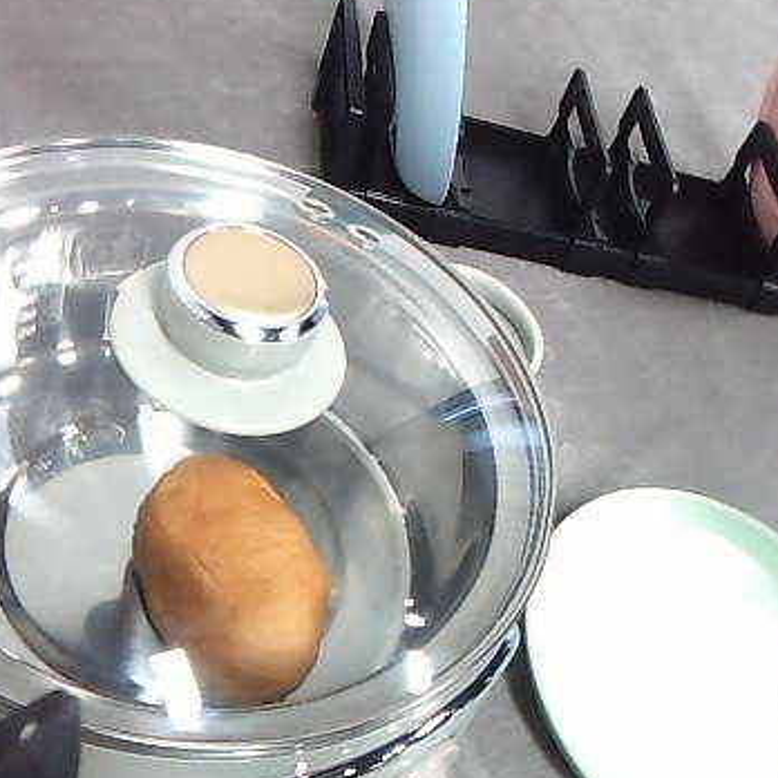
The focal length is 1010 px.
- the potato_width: 6.4 cm
